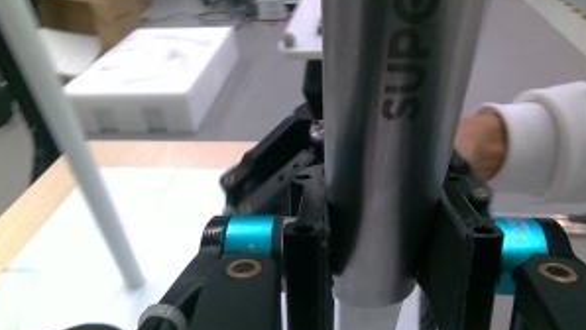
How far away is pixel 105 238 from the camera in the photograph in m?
0.408

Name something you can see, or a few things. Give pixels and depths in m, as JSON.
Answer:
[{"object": "round steel handle", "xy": [394, 120], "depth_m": 0.072}]

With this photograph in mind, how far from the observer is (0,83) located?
2.084m

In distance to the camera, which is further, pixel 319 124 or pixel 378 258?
pixel 319 124

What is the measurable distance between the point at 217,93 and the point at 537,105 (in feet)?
6.731

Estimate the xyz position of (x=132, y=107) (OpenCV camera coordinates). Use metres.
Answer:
(-0.690, -0.250, 1.935)

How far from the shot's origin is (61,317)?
16.62 inches

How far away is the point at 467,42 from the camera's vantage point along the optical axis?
6.4cm

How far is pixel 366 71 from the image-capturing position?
68 mm

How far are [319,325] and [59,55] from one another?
8.456 ft

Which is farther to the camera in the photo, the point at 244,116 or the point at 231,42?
the point at 231,42

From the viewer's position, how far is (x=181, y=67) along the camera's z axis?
2.077 meters

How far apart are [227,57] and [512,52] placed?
5.663 ft

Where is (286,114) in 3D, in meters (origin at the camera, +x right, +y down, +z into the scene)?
(-0.027, -0.238, 2.062)

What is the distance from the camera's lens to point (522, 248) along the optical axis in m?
0.076

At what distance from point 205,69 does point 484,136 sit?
193.6 centimetres

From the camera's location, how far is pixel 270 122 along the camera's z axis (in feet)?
6.561

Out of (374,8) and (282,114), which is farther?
(282,114)
